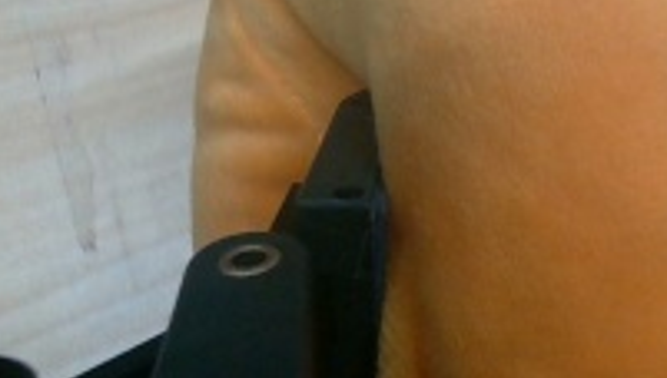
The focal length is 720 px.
point (x=127, y=97) vs point (x=555, y=154), which is further away
Answer:
Point (x=127, y=97).
What's the camera's distance to the plush toy @ (x=552, y=21)? Roughly is fine.
Answer:
Approximately 7 cm.
Would you say point (x=187, y=121) lies more than 31 cm from where the camera is?
Answer:
Nope.
Depth estimate for point (x=529, y=54), please. Roughly is fine.
Answer:
Approximately 7 cm.
